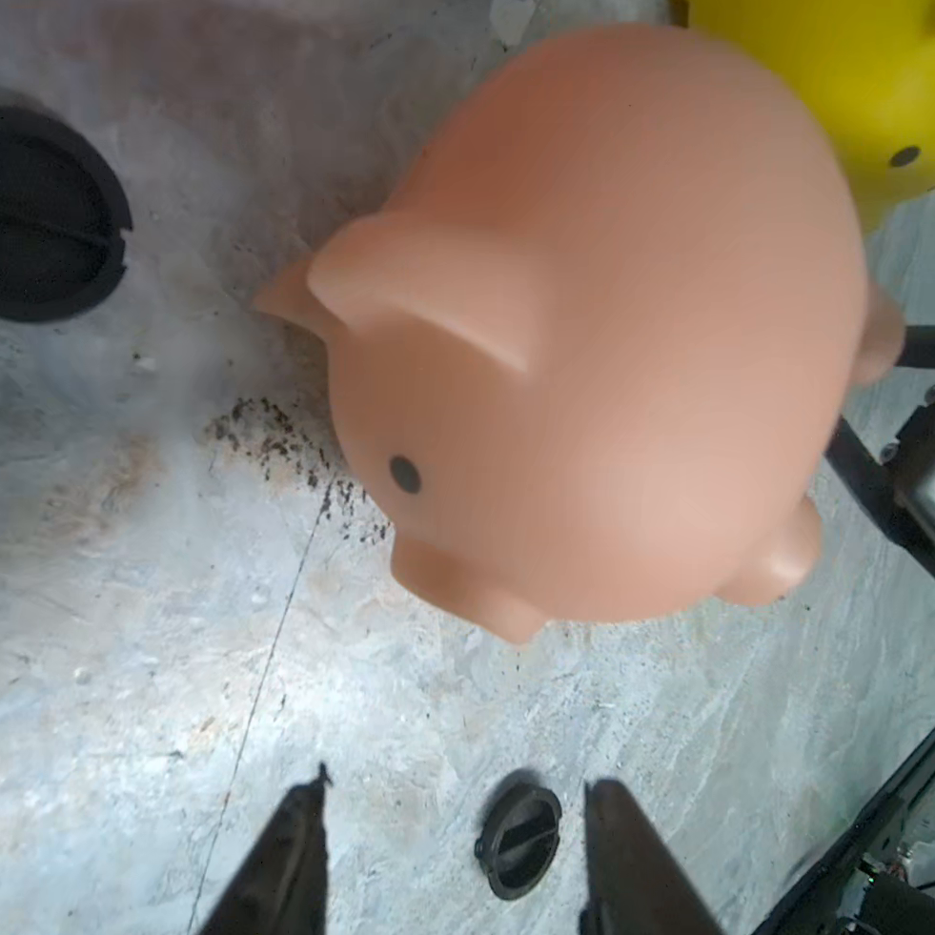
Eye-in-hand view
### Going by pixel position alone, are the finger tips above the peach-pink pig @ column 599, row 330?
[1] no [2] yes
1

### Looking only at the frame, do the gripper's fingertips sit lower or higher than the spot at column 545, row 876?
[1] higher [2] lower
1

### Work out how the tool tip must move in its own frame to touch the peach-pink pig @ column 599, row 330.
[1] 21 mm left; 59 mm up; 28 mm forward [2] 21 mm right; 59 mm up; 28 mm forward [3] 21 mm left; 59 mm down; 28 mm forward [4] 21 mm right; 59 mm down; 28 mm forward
2

